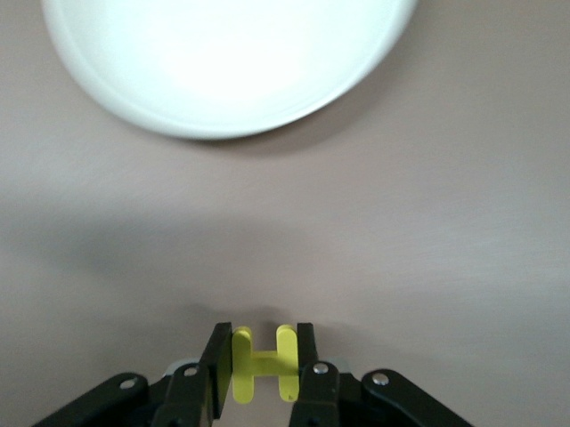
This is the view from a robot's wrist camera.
Input: is the spot at pixel x=423, y=332 further away than 30 cm from cam
A: No B: Yes
Output: A
Input: Compute the depth of the spot at pixel x=302, y=193 in camera coordinates.
A: 7.6 cm B: 32.4 cm C: 20.0 cm D: 12.3 cm
Output: C
Input: Report the depth difference of the spot at pixel x=268, y=138 with respect to the spot at pixel x=292, y=327.
A: 5.1 cm B: 3.6 cm
Output: A
